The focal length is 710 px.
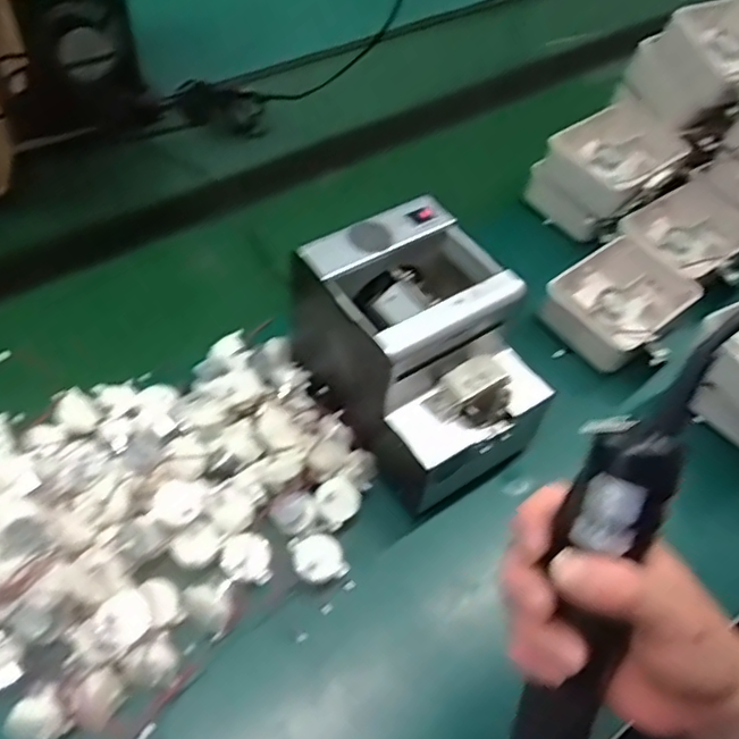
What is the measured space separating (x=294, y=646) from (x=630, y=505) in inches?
11.04

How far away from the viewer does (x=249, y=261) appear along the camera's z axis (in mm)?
749

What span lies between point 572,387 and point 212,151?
538 millimetres

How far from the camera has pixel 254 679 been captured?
1.529 feet

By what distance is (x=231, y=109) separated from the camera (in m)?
0.87

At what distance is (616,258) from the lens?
0.72m

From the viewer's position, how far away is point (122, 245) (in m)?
0.78

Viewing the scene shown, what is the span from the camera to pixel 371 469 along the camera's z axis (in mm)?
550

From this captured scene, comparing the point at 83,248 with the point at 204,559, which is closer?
the point at 204,559

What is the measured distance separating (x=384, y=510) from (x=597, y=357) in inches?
9.86

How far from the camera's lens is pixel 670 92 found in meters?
0.74

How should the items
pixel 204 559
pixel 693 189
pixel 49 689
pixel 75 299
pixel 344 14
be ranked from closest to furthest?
pixel 49 689 → pixel 204 559 → pixel 693 189 → pixel 75 299 → pixel 344 14

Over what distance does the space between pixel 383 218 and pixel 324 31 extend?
78.2 centimetres

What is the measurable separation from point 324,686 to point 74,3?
72.6cm

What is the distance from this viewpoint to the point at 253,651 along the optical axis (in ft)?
1.55

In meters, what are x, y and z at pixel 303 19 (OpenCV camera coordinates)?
(-0.109, -0.576, 1.180)

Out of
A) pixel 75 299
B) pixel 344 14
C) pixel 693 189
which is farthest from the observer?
pixel 344 14

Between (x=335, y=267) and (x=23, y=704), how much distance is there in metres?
0.35

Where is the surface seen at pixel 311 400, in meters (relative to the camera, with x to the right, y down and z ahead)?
(-0.047, 0.025, 0.577)

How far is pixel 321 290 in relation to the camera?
1.664 ft

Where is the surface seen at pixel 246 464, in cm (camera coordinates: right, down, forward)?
(-9.2, 7.2, 52.5)

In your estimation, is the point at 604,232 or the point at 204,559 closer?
the point at 204,559
